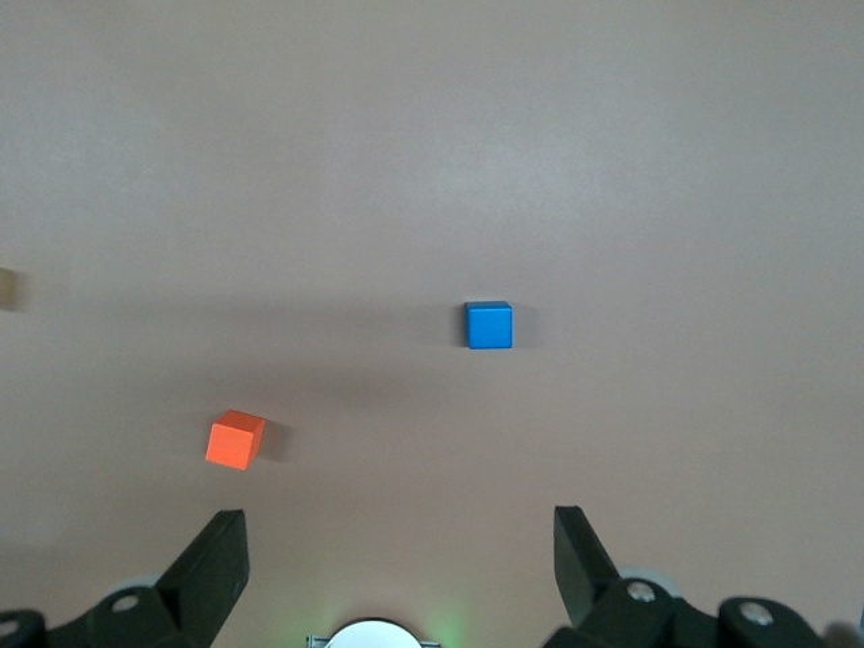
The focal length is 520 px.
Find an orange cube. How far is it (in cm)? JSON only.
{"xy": [235, 435], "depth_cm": 62.0}
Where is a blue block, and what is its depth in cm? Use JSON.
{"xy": [488, 317], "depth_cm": 59.5}
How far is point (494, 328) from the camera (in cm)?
59.6
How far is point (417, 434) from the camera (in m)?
0.671
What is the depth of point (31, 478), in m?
0.680
